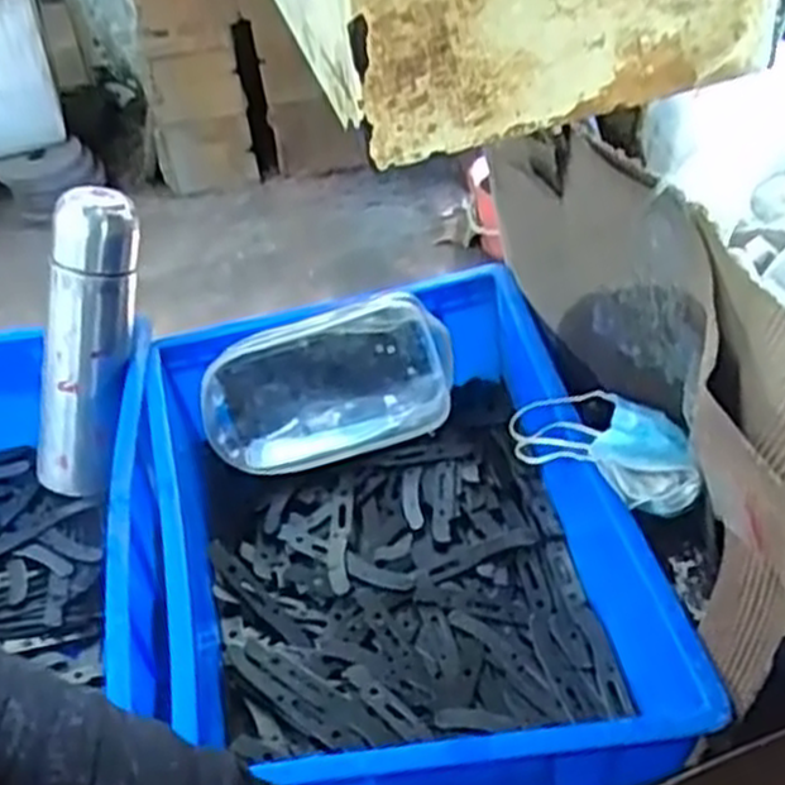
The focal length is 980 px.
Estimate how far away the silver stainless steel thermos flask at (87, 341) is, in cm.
75.9
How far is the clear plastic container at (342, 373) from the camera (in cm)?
77.2
